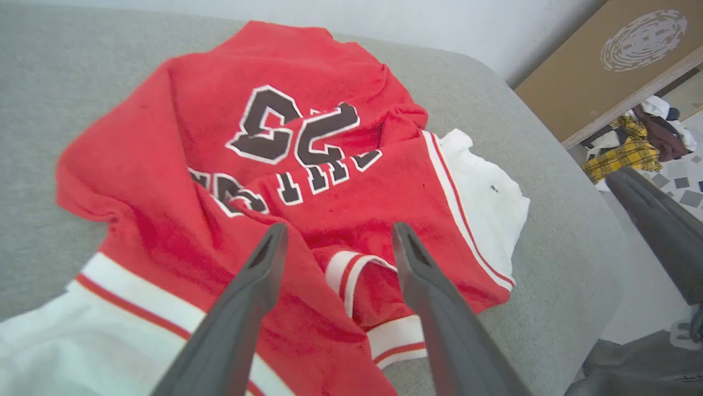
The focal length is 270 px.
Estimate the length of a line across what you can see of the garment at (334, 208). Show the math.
Physical span ≈ 35.2 cm
Edge pixels: (65, 208), (526, 209)
Apparent span = √((526 - 65)² + (209 - 208)²) = 461 px
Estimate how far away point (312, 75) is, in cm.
22.4
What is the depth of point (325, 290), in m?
0.129
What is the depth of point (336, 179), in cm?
17.2
